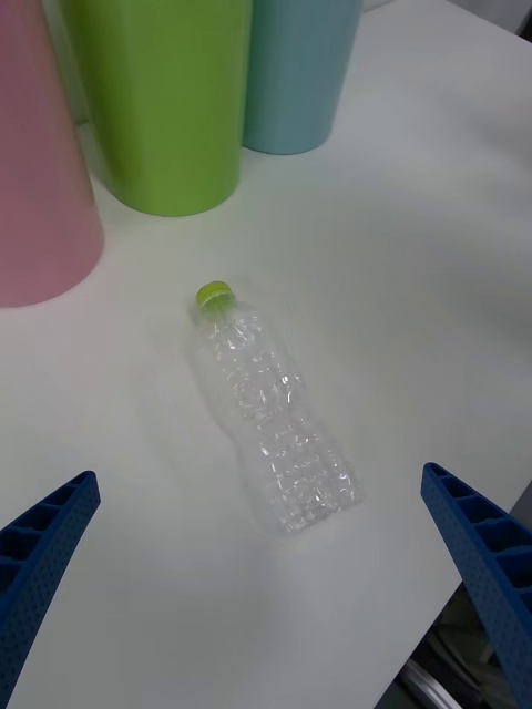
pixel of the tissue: not in the image
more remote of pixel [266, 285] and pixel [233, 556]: pixel [266, 285]
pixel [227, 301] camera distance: 36.0 cm
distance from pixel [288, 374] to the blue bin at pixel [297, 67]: 29.9 cm
